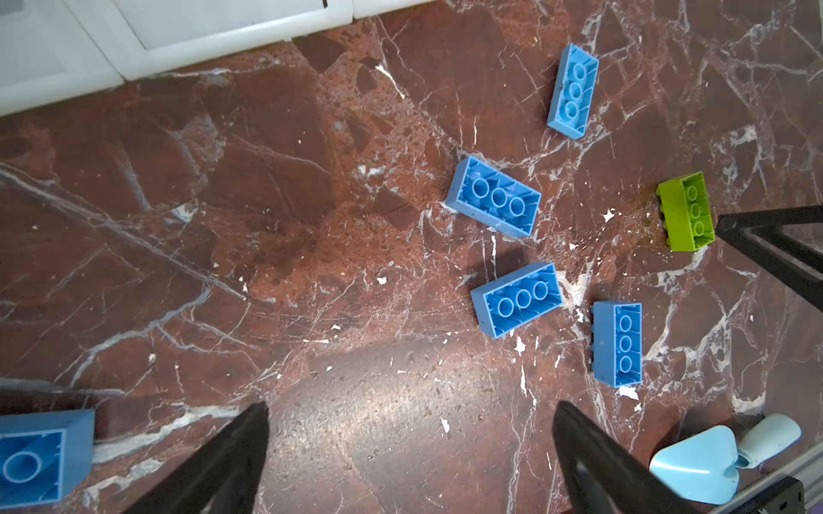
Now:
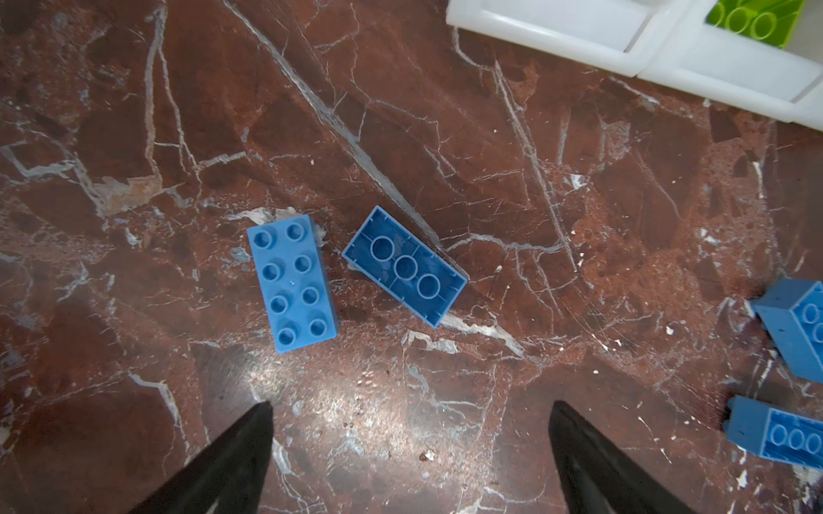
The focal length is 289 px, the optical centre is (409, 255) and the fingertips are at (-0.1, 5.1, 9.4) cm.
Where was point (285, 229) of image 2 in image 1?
out of view
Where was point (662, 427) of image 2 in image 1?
[424, 362]
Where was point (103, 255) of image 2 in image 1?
out of view
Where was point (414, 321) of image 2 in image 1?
[81, 481]
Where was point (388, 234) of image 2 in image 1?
out of view
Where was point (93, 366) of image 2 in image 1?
out of view
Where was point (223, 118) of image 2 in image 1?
out of view
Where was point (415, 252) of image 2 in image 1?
out of view
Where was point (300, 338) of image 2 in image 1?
out of view
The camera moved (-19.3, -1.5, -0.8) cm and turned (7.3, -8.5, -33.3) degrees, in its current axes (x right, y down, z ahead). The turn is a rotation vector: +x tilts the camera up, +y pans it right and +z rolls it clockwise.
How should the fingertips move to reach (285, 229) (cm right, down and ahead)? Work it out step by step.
In image 1: out of view, so can't triangulate
Depth: about 14.8 cm
Right of the camera = (x - centre x) * depth / focal length = (285 - 409) * 14.8 / 289 = -6.4 cm
Down from the camera = (y - centre y) * depth / focal length = (229 - 255) * 14.8 / 289 = -1.3 cm
From the fingertips = (right, down, depth) - fingertips = (-6.4, -1.3, 14.8) - (-0.1, 5.1, 9.4) = (-6.3, -6.4, 5.4) cm
Between the fingers? no
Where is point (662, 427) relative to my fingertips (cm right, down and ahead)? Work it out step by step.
In image 1: (424, 362)
Lens distortion: small
Without the rotation = (424, 362) rotated by (-7.3, 8.5, 33.3) degrees = (391, 407)
Disparity in x = 391 - 662 = -271 px
Pixels from centre = 391 - 409 = -18 px
Depth = (focal length * move right - pixels from centre * move ahead) / disparity = (289 * (-19.3) - (-18) * (-0.8)) / (-271) = (-5577.7 - 14.4) / (-271) = -5592.1 / (-271) = 20.6 cm
Right of the camera: about 18.0 cm
Down from the camera: about 11.5 cm
From the fingertips = (right, down, depth) - fingertips = (18.0, 11.5, 20.6) - (-0.1, 5.1, 9.4) = (18.1, 6.4, 11.2) cm
Between the fingers? no
